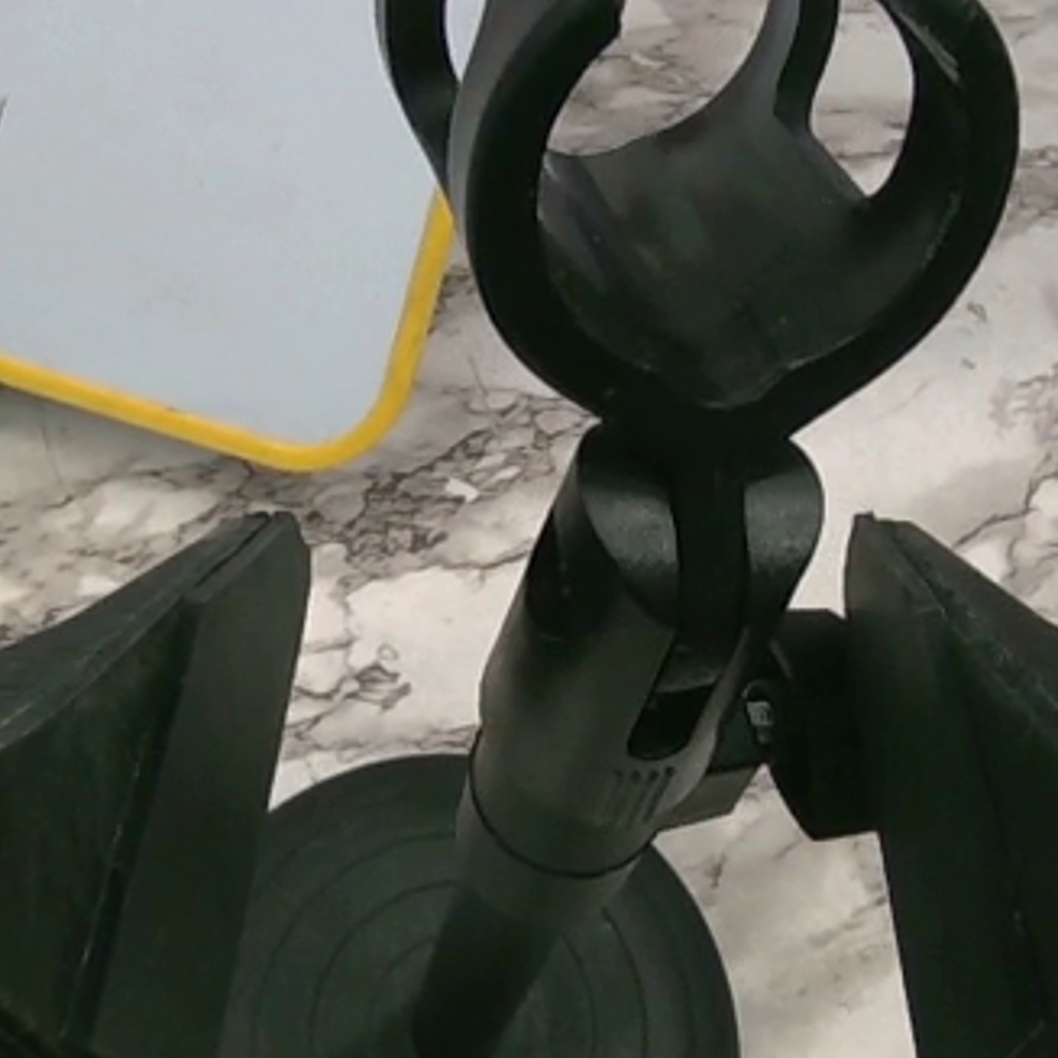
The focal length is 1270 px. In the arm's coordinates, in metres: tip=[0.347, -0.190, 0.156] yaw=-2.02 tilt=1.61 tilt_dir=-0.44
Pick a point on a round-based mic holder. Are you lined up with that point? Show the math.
Round-based mic holder: at (477, 965)
Where the gripper would land if it went straight down: (571, 551)
Offset right in the picture ≈ -0.001 m
Offset up in the picture ≈ -0.027 m
Picture right, in the arm's axes = (cos(yaw), sin(yaw)) = (cos(-2.02), sin(-2.02)) = (-0.434, -0.901)
Picture up, in the arm's axes = (-sin(yaw), cos(yaw)) = (0.901, -0.434)
Move = offset right · picture right + offset up · picture up = -0.001 · (-0.434, -0.901) + (-0.027) · (0.901, -0.434) = (-0.024, 0.013) m
Target = tip + move = (0.347, -0.190) + (-0.024, 0.013) = (0.323, -0.177) m
Length of the move = √((-0.024)² + 0.013²) = 0.027 m
Lined up (within 0.02 m)? 0.027 ≥ 0.02, so no
